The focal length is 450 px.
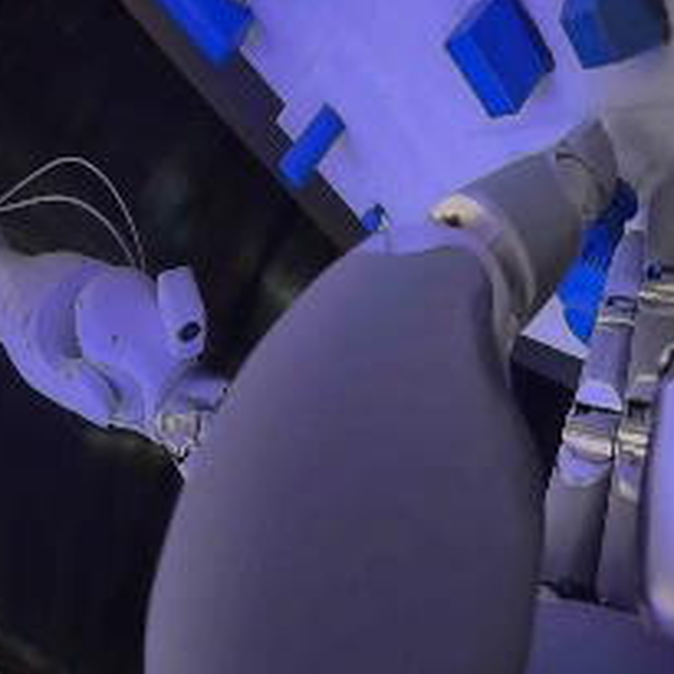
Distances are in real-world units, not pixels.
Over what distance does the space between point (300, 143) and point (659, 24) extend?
193 millimetres

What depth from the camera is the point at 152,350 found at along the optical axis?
1.293 feet

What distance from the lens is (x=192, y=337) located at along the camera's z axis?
394 mm

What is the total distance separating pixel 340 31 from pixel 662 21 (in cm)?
15.7

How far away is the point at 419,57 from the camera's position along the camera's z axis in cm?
14.4

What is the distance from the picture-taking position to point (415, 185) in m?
0.249

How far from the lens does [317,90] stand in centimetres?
24.4

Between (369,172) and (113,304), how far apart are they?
24.7 centimetres

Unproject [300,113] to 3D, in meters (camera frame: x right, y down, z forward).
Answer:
(-0.029, -0.117, 0.294)

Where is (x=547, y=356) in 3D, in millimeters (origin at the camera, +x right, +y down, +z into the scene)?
(166, 13, 330)

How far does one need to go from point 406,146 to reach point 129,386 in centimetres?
30.5

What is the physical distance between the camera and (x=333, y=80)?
8.80 inches

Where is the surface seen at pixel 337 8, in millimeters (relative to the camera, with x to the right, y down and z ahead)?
(-7, -113, 181)

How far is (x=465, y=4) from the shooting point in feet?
0.352

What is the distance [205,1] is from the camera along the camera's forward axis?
0.795 feet

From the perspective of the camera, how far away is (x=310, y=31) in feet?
0.710
